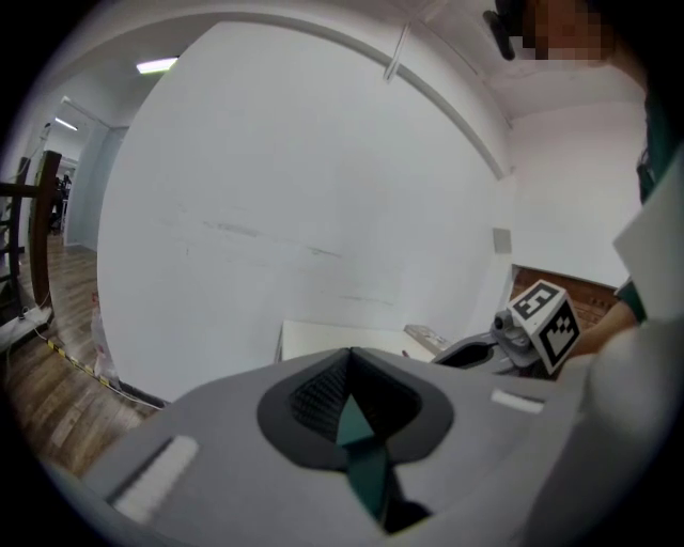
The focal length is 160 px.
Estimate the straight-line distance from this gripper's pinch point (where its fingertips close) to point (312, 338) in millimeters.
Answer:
470

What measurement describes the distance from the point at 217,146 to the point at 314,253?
0.532 metres

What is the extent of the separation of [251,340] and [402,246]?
2.481ft

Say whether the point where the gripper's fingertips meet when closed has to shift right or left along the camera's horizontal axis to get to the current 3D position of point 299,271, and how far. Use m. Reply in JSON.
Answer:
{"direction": "left", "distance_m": 0.168}

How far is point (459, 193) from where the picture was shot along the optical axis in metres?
0.789

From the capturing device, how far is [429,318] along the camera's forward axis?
0.878m

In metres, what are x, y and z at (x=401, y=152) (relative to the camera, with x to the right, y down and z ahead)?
(0.264, -0.553, 0.615)

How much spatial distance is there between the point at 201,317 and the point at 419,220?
40.20 inches

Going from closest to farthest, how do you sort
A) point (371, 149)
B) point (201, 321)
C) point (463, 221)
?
point (201, 321) < point (371, 149) < point (463, 221)

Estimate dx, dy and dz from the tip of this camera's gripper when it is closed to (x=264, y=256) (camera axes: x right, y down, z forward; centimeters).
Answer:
(-28.2, -10.8, 41.6)

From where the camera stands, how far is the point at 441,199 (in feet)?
2.447

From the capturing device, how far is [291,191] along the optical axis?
51.1cm

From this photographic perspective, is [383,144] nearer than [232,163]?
No

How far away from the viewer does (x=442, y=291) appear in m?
0.877

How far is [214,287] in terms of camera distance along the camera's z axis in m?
0.481

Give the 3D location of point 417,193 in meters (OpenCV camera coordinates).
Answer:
(0.351, -0.376, 0.685)

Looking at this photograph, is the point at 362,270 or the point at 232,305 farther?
the point at 362,270

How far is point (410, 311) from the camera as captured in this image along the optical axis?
0.809 m

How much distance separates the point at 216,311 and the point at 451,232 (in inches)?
47.09

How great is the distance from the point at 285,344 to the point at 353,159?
2.307ft

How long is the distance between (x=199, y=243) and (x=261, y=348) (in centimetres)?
46.2

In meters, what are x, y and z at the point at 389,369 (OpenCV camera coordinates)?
(0.024, 0.051, 0.076)

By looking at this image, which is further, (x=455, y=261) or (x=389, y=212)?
(x=455, y=261)

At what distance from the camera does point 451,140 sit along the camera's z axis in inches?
27.82

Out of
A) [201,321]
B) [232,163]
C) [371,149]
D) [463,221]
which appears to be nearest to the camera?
[232,163]

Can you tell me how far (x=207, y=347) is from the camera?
500 millimetres

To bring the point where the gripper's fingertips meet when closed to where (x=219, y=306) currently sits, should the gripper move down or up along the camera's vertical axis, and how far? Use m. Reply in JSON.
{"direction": "down", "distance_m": 0.069}
